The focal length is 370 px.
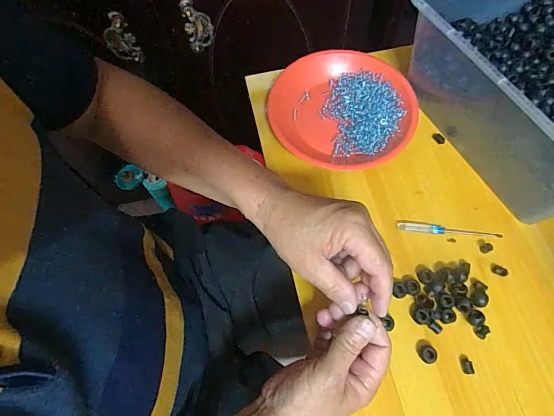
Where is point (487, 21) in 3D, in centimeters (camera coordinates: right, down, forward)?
(30.2, -26.6, 51.4)

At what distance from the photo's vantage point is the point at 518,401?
0.37 metres

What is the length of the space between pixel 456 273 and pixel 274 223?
237 millimetres

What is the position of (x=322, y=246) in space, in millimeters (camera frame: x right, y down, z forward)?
(38, 32, 304)

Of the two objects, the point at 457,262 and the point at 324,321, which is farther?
the point at 457,262

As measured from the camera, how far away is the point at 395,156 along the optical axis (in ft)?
1.53

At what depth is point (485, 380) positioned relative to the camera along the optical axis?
1.254ft

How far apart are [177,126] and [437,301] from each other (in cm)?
33.6

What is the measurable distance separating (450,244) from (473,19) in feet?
1.00

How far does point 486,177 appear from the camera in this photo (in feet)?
1.53

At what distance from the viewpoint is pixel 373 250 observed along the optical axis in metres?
0.30

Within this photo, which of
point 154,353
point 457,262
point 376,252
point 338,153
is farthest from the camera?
point 338,153

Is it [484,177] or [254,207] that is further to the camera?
[484,177]

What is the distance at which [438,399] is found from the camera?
38.0cm

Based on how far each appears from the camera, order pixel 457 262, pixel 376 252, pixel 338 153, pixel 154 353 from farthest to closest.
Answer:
pixel 338 153
pixel 457 262
pixel 154 353
pixel 376 252

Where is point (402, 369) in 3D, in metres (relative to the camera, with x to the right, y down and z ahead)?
(0.136, 0.173, 0.396)

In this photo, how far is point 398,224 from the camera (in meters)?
0.45

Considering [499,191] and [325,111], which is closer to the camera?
[499,191]

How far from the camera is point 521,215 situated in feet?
1.47

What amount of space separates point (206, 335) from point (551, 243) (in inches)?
17.15

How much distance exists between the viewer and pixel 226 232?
51.3cm

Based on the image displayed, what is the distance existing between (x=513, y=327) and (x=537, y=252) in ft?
0.32

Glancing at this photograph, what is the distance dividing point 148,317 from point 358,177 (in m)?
0.29
